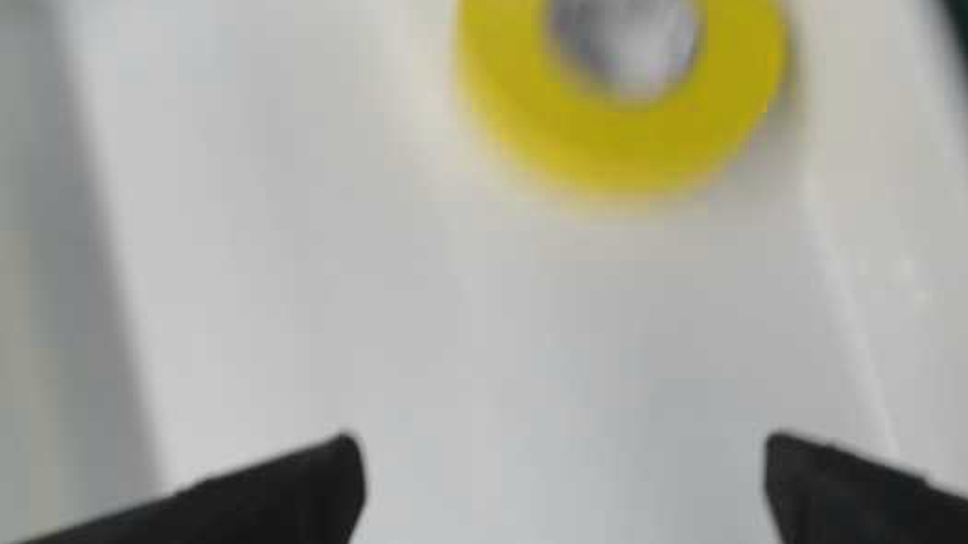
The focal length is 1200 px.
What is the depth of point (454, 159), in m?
0.27
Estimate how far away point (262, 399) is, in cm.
25.5
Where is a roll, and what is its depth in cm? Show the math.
Location: (625, 67)
Edge pixels: (461, 79), (784, 79)
Apparent size = 784 - 461 = 323 px
Physical size ~ 7.1 cm
Distance from the camera = focal length * physical size / apparent size = 1200 * 7.1 / 323 = 26.4 cm
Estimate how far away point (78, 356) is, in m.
0.25
